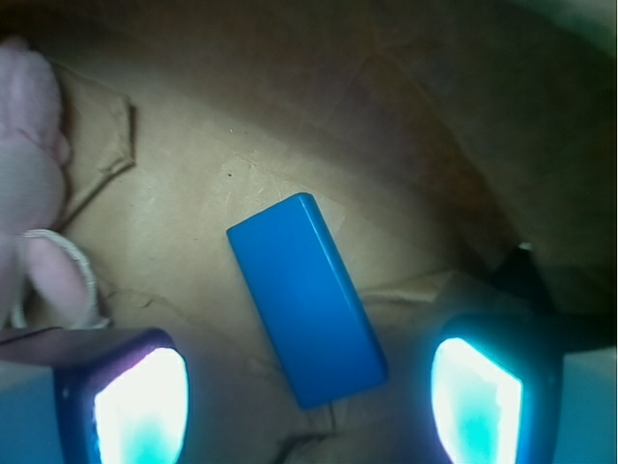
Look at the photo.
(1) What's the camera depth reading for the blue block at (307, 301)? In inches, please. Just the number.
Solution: 3.9
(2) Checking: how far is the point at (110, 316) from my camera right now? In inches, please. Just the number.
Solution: 4.2
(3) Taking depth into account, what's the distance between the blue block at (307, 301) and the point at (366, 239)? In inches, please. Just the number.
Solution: 1.3
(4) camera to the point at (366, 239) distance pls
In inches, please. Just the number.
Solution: 4.5
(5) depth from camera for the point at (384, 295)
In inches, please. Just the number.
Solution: 4.4
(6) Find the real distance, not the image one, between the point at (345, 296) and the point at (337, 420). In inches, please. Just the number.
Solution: 1.9
